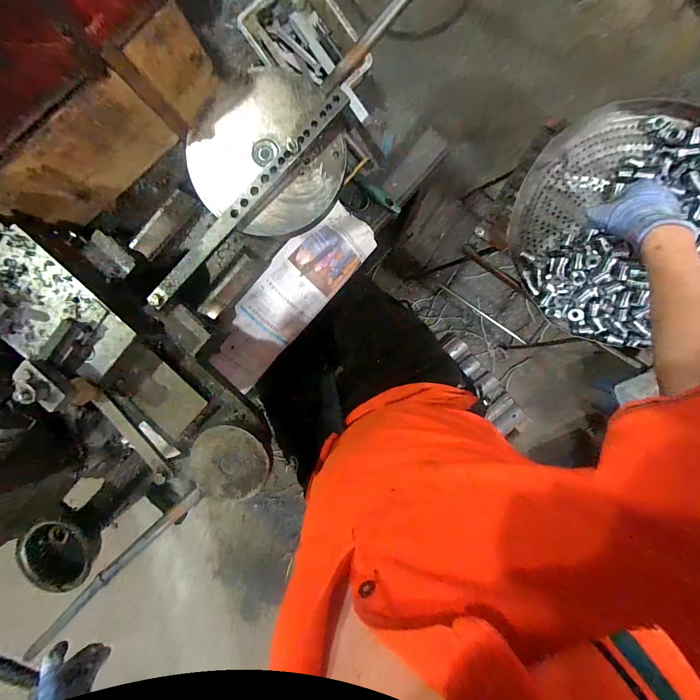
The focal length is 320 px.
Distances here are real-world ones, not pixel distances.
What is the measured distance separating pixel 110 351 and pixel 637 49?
1.819m

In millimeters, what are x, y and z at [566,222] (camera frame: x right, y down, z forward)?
(381, -224, 570)

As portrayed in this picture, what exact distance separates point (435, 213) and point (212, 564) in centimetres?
171.5

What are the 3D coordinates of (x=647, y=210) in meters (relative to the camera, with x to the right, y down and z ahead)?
(0.368, -0.172, 0.400)

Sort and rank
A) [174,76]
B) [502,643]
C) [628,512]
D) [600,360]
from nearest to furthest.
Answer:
[502,643], [628,512], [174,76], [600,360]

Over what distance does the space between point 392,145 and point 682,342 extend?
18.06 inches

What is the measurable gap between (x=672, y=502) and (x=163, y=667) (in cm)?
190.2

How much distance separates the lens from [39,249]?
1.177 feet

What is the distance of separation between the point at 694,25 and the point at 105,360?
1.802m

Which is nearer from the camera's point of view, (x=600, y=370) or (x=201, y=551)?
(x=600, y=370)

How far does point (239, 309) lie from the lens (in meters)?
0.509

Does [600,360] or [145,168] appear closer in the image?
[145,168]

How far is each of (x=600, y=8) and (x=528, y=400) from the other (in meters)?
1.416

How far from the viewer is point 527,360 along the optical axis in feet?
4.078

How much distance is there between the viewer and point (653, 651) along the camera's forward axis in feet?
0.379

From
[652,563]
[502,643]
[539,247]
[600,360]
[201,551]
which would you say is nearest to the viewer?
[502,643]

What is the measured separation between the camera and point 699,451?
8.67 inches

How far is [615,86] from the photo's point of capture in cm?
121.6

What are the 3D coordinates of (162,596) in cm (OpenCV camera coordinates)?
(-79.0, 103.7, 136.1)

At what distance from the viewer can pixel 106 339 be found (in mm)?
366

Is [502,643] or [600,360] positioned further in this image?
[600,360]

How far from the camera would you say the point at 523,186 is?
532 millimetres

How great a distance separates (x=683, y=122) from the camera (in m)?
0.521
